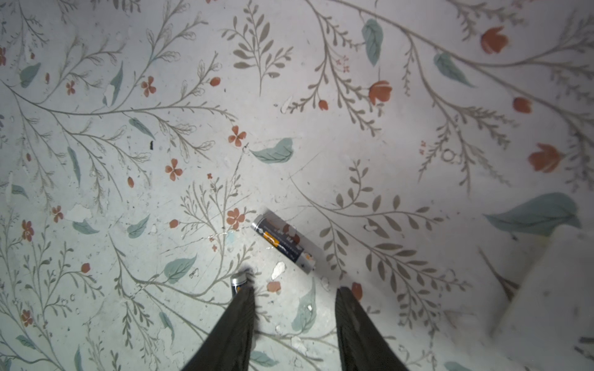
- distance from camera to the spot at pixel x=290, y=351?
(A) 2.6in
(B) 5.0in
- (B) 5.0in
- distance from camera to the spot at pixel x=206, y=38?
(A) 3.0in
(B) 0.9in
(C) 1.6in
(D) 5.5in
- (D) 5.5in
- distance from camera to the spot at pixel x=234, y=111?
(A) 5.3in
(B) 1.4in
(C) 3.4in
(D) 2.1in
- (A) 5.3in
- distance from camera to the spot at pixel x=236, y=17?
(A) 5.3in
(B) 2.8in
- (A) 5.3in
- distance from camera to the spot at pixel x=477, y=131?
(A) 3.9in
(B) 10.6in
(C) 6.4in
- (A) 3.9in
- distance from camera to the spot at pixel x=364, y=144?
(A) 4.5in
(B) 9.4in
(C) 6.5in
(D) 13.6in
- (A) 4.5in
